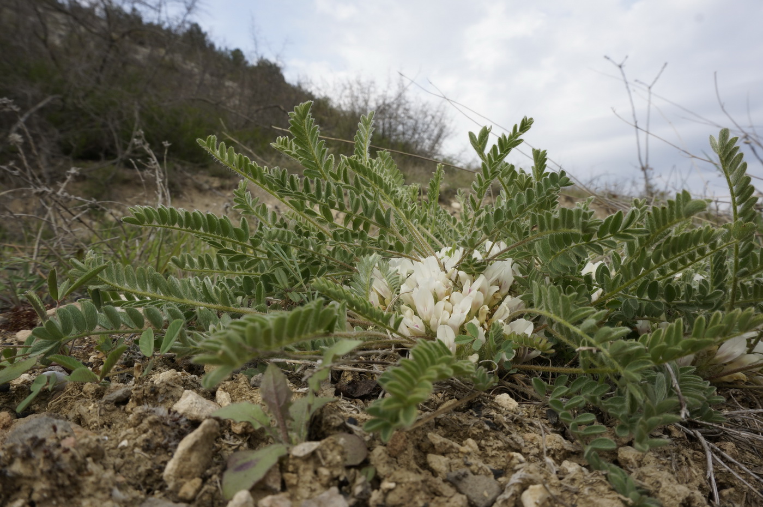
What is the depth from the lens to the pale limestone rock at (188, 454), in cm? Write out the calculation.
Edge pixels: (215, 419), (172, 491)
Actual span parallel to the image plane ≈ 2.8 cm
Span in the image = √((215 - 172)² + (491 - 419)²) = 84 px
Focal length ≈ 460 px
Depth = focal length × actual span / span in the image = 460 × 2.8 / 84 = 15.3 cm
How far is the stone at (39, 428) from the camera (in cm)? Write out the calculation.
Edge pixels: (5, 441), (74, 432)
Actual span parallel to the image plane ≈ 2.4 cm
Span in the image = √((74 - 5)² + (441 - 432)²) = 70 px
Depth = focal length × actual span / span in the image = 460 × 2.4 / 70 = 15.8 cm
